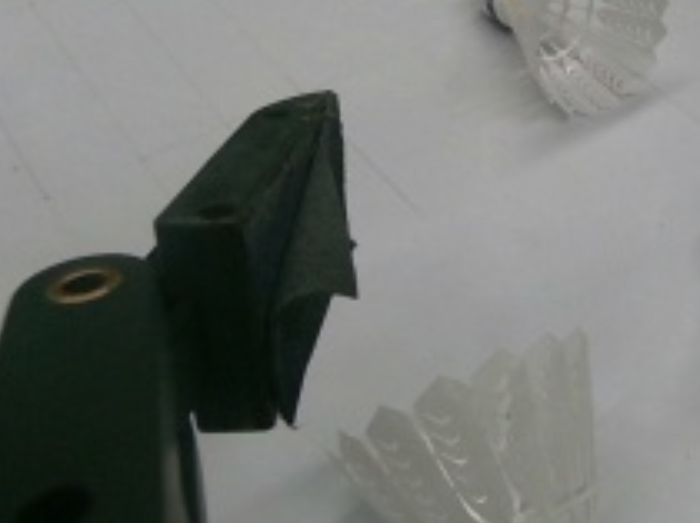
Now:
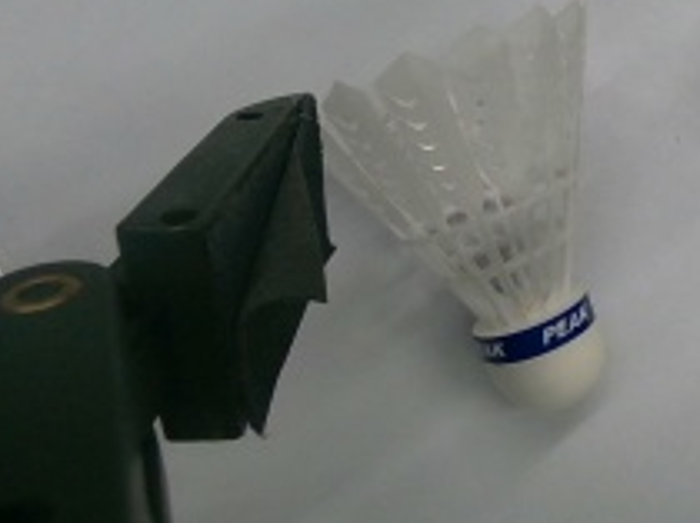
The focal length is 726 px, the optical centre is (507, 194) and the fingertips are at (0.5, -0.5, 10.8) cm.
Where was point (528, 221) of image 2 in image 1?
out of view
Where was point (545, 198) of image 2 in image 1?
[569, 516]
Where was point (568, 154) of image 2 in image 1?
[586, 469]
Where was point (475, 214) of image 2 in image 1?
out of view
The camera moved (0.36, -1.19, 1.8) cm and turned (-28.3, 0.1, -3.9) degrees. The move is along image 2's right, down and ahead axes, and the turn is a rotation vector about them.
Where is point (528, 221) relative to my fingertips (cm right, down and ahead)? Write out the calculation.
Match in image 1: out of view, so can't triangulate
Estimated depth ≈ 13.7 cm
Right of the camera = (x − centre x) × depth / focal length = (528 − 507) × 13.7 / 726 = 0.4 cm
Down from the camera = (y − centre y) × depth / focal length = (221 − 194) × 13.7 / 726 = 0.5 cm
From the fingertips = (right, down, depth) − fingertips = (0.4, 0.5, 13.7) − (0.5, -0.5, 10.8) = (-0.1, 1.0, 2.9) cm
Would the fingertips close on that exact spot? no
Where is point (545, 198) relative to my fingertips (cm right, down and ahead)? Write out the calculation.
Match in image 1: (569, 516)
Lens distortion: small
With the camera's turn undone = (569, 516) rotated by (28.3, -0.1, 3.9) degrees = (554, 142)
Disparity in y = 142 − 198 = -56 px
Pixels from centre = 142 − 194 = -52 px
Depth = (focal length × move down − pixels from centre × move ahead) / disparity = (726 × (-1.19) − (-52) × 1.8) / (-56) = (-863.94 − (-93.6)) / (-56) = -770.34 / (-56) = 13.8 cm
Right of the camera = (x − centre x) × depth / focal length = (545 − 507) × 13.8 / 726 = 0.7 cm
Down from the camera = (y − centre y) × depth / focal length = (198 − 194) × 13.8 / 726 = 0.1 cm
From the fingertips = (right, down, depth) − fingertips = (0.7, 0.1, 13.8) − (0.5, -0.5, 10.8) = (0.2, 0.6, 3.0) cm
Would the fingertips close on that exact spot? no
